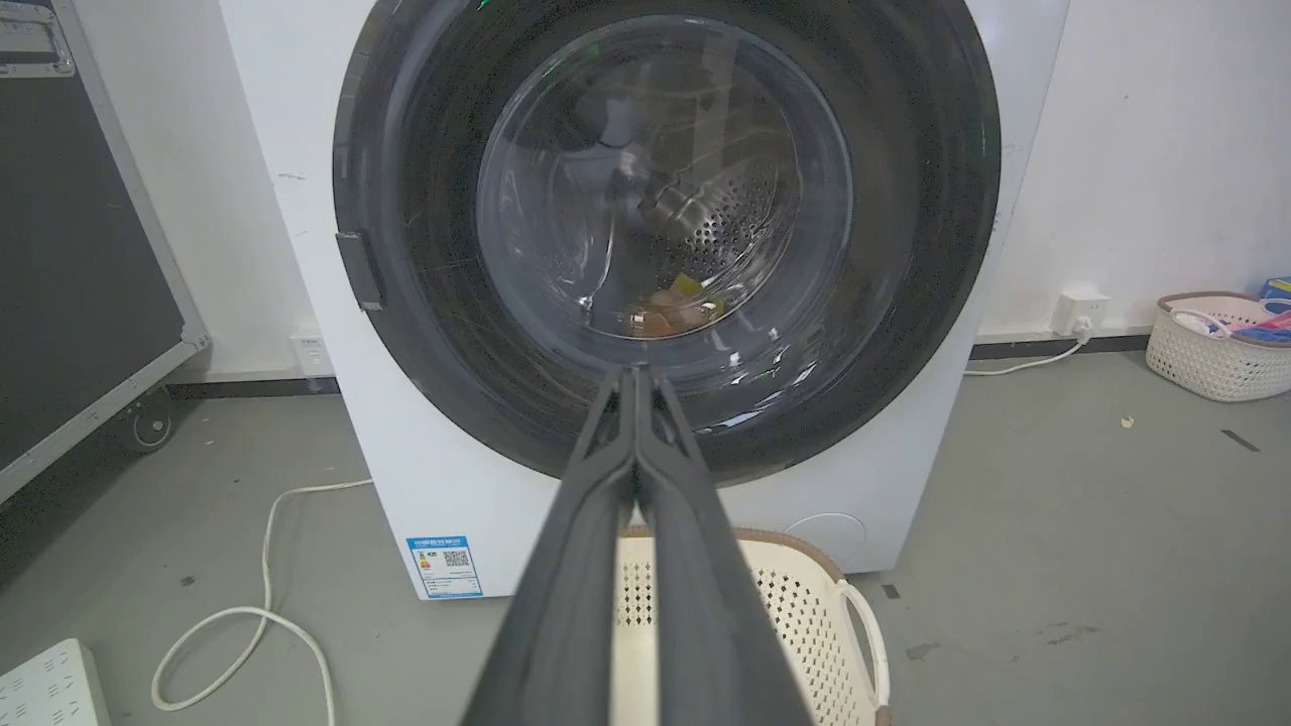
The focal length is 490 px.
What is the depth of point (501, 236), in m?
0.42
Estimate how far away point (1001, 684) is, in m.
0.53
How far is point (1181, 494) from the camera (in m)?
0.74
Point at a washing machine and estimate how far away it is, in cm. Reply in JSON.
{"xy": [688, 188], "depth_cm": 42.2}
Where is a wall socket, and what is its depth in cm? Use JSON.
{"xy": [1082, 304], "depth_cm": 102.7}
